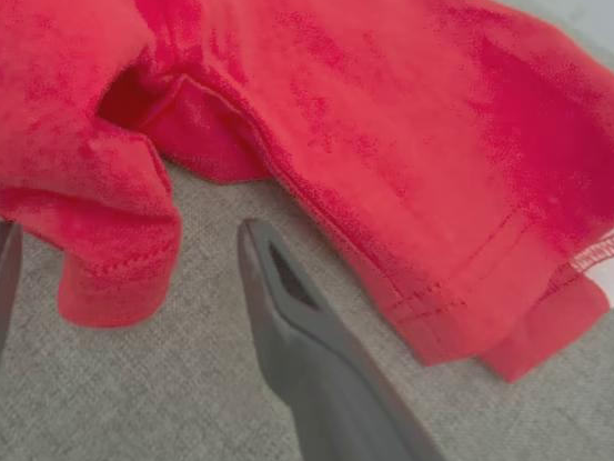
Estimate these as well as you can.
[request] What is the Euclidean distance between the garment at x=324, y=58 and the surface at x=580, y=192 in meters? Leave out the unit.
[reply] 0.069
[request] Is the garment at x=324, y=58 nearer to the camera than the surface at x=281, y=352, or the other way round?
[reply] surface at x=281, y=352
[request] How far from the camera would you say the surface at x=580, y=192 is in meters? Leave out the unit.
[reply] 0.152
